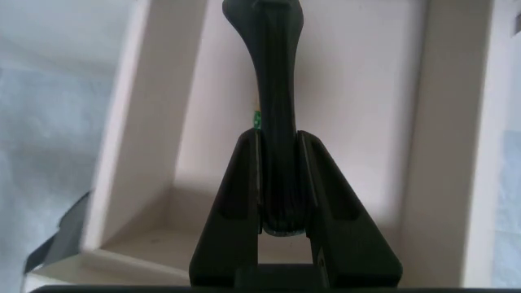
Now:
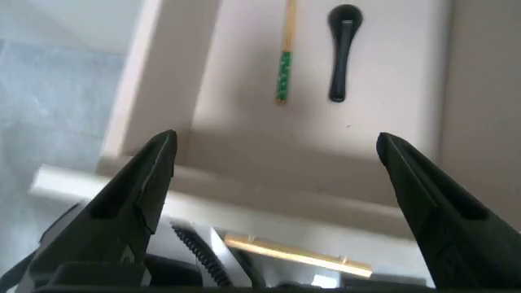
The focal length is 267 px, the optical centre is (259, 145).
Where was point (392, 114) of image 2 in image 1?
[361, 170]
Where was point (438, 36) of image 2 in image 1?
[406, 92]
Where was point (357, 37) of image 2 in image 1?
[328, 92]
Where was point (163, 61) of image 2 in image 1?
[135, 147]
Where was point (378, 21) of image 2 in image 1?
[348, 76]
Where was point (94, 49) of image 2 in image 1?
[87, 77]
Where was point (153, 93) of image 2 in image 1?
[127, 179]
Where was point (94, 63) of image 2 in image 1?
[90, 85]
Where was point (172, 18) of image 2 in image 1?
[141, 106]
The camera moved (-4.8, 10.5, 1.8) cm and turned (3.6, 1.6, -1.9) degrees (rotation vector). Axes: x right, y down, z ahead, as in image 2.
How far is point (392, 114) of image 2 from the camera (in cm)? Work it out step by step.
Match in image 1: (361, 170)
Lens distortion: small
With the camera's turn undone = (361, 170) rotated by (-3.6, -1.6, 1.9) degrees = (352, 190)
Disparity in y = 190 − 114 = 76 px
Pixels from centre = 190 − 145 = 45 px
Depth = (focal length × move down − pixels from centre × move ahead) / disparity = (267 × 10.5 − 45 × 1.8) / 76 = (2803.5 − 81) / 76 = 2722.5 / 76 = 35.8 cm
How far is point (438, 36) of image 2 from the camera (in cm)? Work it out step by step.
Match in image 1: (406, 92)
Lens distortion: small
With the camera's turn undone = (406, 92) rotated by (-3.6, -1.6, 1.9) degrees = (396, 115)
Disparity in y = 115 − 36 = 79 px
Pixels from centre = 115 − 145 = -30 px
Depth = (focal length × move down − pixels from centre × move ahead) / disparity = (267 × 10.5 − (-30) × 1.8) / 79 = (2803.5 − (-54)) / 79 = 2857.5 / 79 = 36.2 cm
